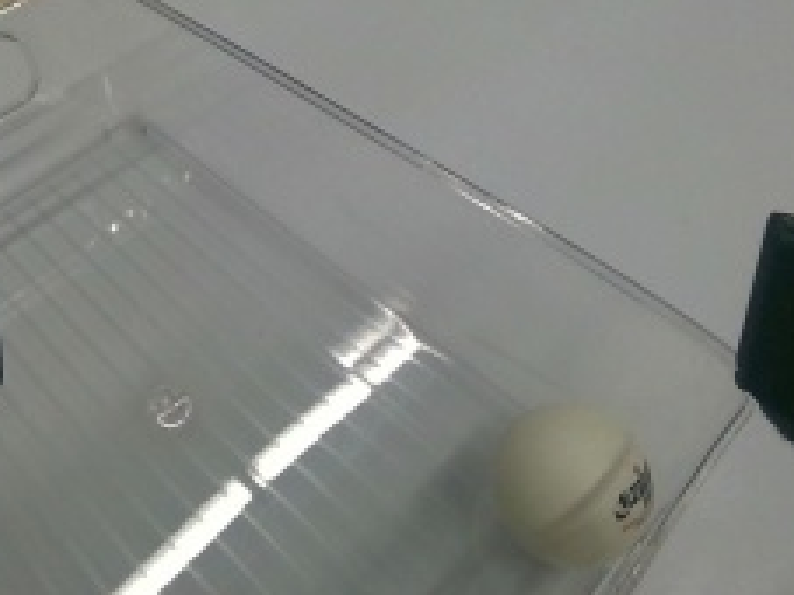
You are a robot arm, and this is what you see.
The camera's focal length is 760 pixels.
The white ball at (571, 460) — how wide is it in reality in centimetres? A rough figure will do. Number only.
4

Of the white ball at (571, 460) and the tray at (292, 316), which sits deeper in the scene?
tray

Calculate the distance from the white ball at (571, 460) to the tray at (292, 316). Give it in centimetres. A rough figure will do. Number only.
11

